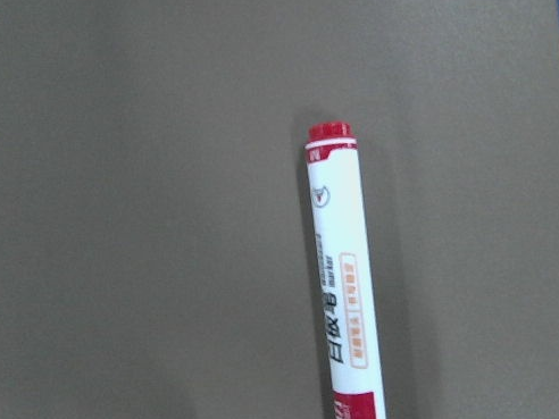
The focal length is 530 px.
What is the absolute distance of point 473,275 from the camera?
0.530ft

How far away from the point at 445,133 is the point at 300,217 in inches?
2.08

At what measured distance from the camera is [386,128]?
16.5 centimetres

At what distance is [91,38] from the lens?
0.17 metres

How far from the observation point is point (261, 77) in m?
0.17

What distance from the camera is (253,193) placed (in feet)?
0.55

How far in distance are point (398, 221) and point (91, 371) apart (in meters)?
0.11

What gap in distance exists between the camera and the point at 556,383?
0.521 feet

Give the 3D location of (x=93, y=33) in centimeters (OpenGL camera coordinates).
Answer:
(-5.8, 5.5, -17.1)

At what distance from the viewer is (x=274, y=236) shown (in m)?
0.17

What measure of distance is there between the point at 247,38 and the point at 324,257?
0.07 metres

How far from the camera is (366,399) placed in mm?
148

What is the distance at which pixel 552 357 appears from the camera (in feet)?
0.52

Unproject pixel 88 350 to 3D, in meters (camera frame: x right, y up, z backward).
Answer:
(-0.060, -0.044, -0.167)

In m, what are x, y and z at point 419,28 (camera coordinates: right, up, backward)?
(0.044, 0.057, -0.165)

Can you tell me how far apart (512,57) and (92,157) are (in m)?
0.14

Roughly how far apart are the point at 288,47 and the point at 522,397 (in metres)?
0.13

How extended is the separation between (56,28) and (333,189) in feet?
0.33
